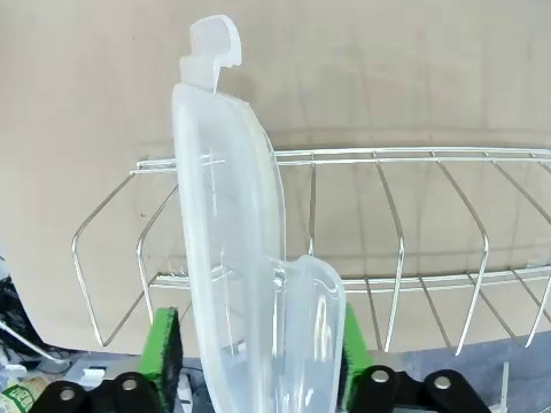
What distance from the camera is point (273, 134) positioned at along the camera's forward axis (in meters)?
0.248

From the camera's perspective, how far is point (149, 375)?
10.4cm

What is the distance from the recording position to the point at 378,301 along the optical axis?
0.940 feet

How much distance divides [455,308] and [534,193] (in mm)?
102

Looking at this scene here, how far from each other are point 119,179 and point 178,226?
5.1 cm

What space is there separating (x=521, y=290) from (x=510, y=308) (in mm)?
17

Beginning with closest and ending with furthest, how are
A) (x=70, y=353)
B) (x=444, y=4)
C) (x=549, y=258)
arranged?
(x=444, y=4), (x=549, y=258), (x=70, y=353)

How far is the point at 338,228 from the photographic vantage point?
269mm

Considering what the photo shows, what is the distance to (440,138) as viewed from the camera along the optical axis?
0.240 meters

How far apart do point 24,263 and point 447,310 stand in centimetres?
33.9

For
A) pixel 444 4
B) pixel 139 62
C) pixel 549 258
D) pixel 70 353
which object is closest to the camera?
pixel 444 4

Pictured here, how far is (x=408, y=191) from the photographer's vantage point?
0.255 metres

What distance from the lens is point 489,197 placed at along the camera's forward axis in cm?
25.2

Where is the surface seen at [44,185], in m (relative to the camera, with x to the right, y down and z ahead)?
(-0.169, -0.016, 0.272)

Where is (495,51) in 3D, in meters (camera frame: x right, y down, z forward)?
(0.134, -0.093, 0.216)

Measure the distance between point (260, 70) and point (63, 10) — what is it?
13.4cm

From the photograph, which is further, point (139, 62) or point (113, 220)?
point (113, 220)

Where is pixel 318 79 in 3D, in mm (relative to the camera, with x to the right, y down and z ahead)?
(26, -73, 233)

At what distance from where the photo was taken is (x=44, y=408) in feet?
0.278

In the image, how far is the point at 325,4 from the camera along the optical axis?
215 mm

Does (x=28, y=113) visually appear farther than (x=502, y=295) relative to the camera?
No

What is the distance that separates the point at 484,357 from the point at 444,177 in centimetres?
142.8

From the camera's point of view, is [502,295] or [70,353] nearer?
[502,295]
